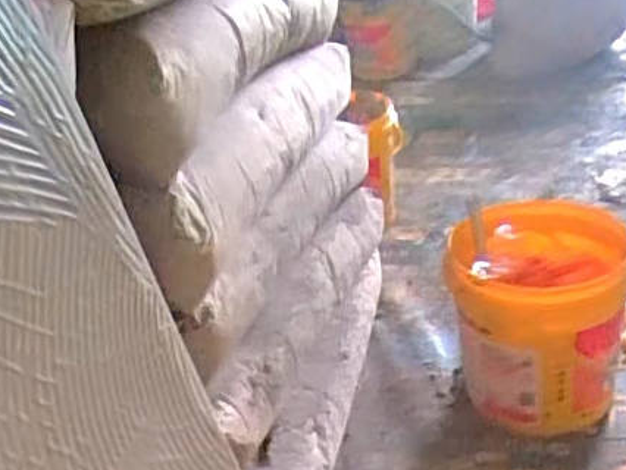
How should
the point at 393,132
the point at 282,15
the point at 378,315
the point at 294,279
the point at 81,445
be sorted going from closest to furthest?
the point at 81,445
the point at 282,15
the point at 294,279
the point at 378,315
the point at 393,132

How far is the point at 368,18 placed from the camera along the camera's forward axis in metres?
2.273

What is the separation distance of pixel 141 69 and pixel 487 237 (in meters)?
0.613

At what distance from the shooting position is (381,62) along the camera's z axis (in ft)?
7.612

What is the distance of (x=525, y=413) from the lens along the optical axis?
1.080 metres

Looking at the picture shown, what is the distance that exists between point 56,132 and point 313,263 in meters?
0.633

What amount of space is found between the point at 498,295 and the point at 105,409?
0.577 metres

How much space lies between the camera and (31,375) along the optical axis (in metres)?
0.472

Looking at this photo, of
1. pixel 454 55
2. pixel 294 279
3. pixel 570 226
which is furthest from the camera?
pixel 454 55

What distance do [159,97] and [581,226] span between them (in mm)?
693

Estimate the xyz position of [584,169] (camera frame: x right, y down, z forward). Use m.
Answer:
(0.599, -0.145, 1.800)

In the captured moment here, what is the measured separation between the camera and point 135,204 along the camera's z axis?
700 mm

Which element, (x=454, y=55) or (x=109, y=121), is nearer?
(x=109, y=121)

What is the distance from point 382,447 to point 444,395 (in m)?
0.133

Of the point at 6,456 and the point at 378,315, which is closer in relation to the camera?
the point at 6,456

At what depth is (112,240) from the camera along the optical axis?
0.543 metres

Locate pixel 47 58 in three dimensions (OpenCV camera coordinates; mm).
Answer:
(-162, -108, 504)

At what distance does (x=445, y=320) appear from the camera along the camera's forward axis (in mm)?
1356

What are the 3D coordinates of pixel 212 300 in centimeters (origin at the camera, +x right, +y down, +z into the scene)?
(-10.1, 6.6, 82.3)

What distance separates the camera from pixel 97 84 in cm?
63.6

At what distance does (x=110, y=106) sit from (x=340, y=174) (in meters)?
0.579

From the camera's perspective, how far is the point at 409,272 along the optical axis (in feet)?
4.942

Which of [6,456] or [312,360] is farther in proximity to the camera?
[312,360]
